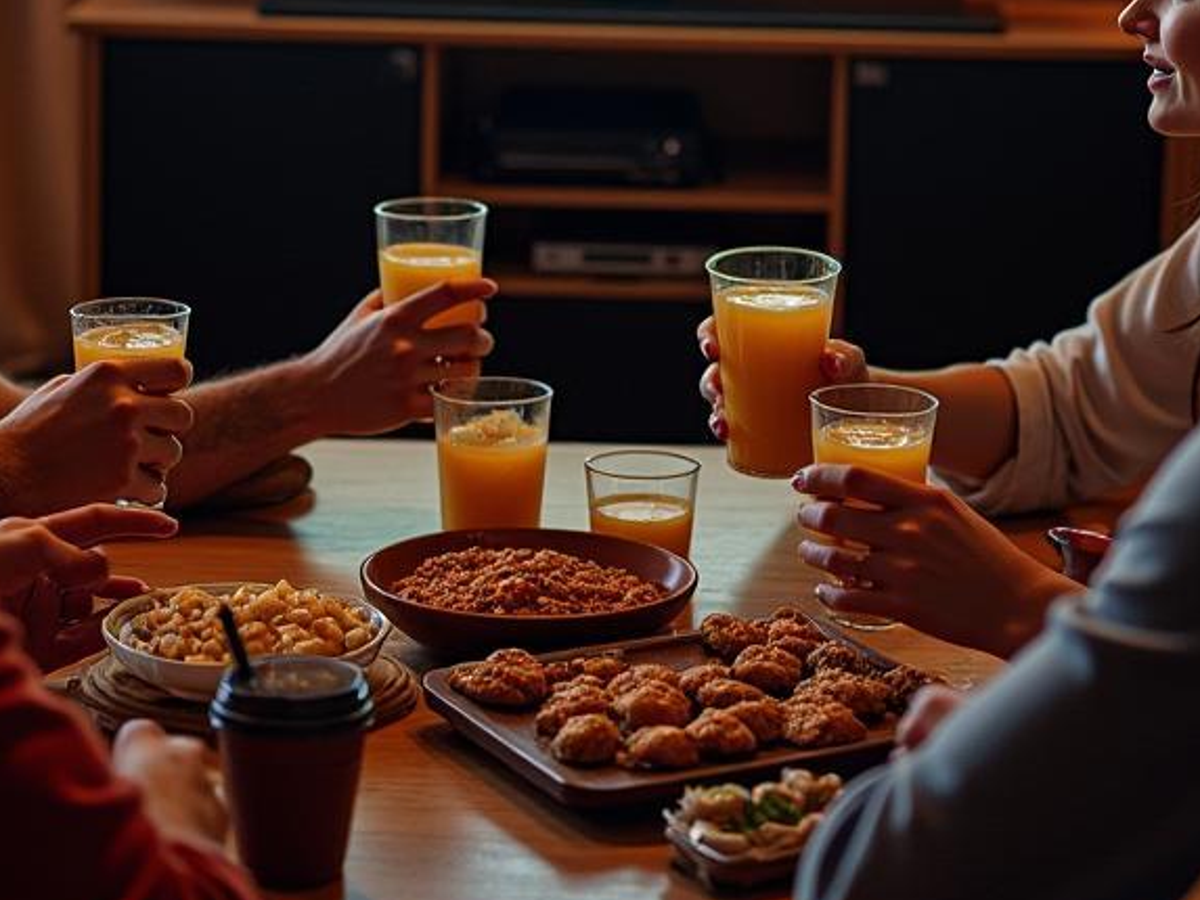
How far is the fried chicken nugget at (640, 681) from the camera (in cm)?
189.7
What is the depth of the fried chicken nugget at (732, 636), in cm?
199.9
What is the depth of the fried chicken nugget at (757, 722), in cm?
182.9
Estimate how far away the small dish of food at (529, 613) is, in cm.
209.6
